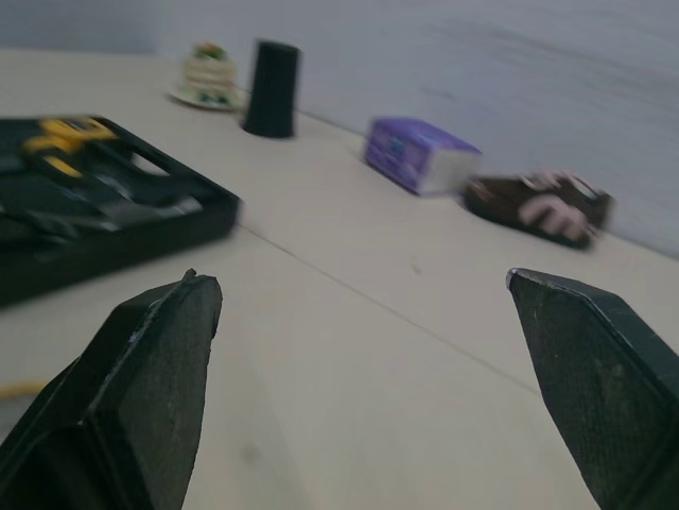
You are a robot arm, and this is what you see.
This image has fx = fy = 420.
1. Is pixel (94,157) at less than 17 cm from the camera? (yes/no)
no
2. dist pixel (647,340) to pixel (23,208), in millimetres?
322
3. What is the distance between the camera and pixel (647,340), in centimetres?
6.3
